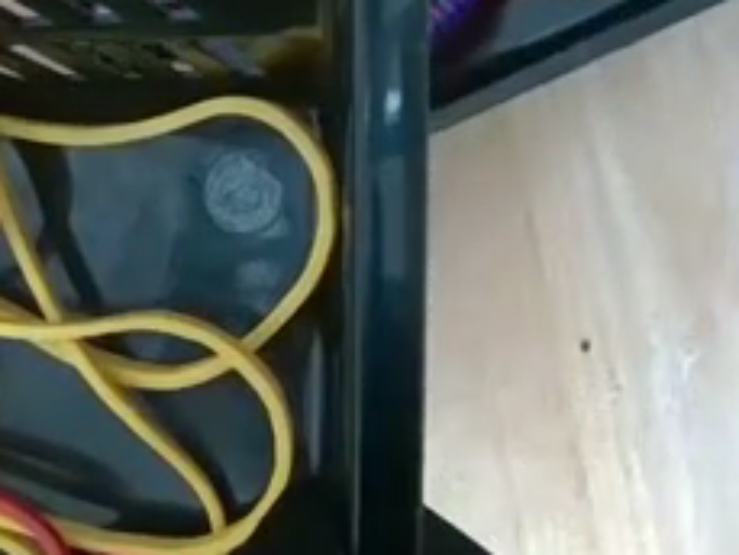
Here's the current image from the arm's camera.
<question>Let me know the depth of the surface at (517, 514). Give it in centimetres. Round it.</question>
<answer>30 centimetres.</answer>
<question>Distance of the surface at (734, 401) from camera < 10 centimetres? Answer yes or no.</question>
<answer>No.</answer>
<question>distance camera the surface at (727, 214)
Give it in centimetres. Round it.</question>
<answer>29 centimetres.</answer>
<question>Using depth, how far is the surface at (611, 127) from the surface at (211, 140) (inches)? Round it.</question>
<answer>7 inches.</answer>
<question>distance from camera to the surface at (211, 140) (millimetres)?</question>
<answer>144 millimetres.</answer>
